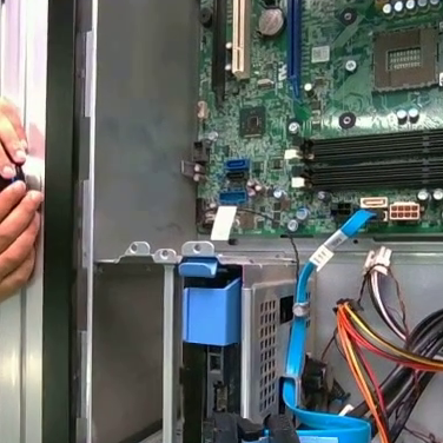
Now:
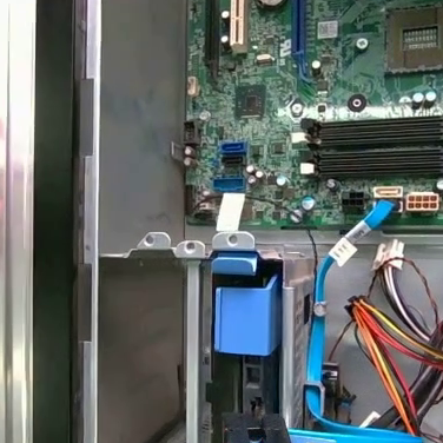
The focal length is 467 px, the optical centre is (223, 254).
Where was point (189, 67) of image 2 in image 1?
[199, 93]
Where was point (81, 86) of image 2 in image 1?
[80, 123]
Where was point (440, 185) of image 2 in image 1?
[420, 195]
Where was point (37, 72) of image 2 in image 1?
[47, 113]
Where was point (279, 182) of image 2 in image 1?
[276, 194]
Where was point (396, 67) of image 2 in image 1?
[382, 86]
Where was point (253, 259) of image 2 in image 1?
[213, 264]
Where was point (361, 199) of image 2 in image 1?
[348, 209]
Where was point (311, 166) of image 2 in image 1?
[302, 180]
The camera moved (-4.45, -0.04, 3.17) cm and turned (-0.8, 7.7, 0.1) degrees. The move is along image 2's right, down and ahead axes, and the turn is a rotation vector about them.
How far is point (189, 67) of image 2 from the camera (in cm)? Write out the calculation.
Same point in image 1: (199, 93)
Lens distortion: small
With the camera's turn undone = (199, 93) rotated by (0.8, -7.7, -0.1) degrees = (135, 83)
Disparity in x = 135 - 189 = -54 px
Pixels from centre = 135 - 223 = -88 px
Depth = (focal length · move right - pixels from centre · move ahead) / disparity = (467 · (-4.45) - (-88) · 3.17) / (-54) = (-2078.15 - (-278.96)) / (-54) = -1799.19 / (-54) = 33.3 cm
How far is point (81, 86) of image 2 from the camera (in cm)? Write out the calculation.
Same point in image 1: (80, 123)
Lens distortion: small
With the camera's turn undone = (80, 123) rotated by (0.8, -7.7, -0.1) degrees = (7, 109)
Disparity in x = 7 - 81 = -74 px
Pixels from centre = 7 - 223 = -216 px
Depth = (focal length · move right - pixels from centre · move ahead) / disparity = (467 · (-4.45) - (-216) · 3.17) / (-74) = (-2078.15 - (-684.72)) / (-74) = -1393.43 / (-74) = 18.8 cm
